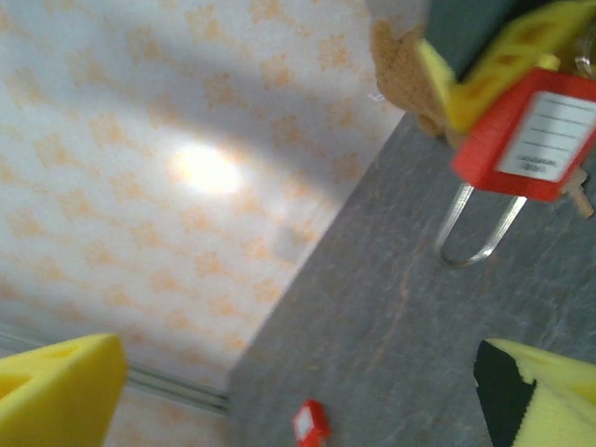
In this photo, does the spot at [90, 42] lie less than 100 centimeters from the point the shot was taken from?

yes

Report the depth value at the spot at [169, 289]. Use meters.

approximately 0.699 meters

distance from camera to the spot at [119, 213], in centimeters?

approximately 62.9 centimeters

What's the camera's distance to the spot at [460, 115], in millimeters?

approximately 141 millimeters

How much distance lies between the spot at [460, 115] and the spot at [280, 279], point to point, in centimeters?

approximately 60.4 centimeters

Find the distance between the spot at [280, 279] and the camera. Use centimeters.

approximately 71.9 centimeters

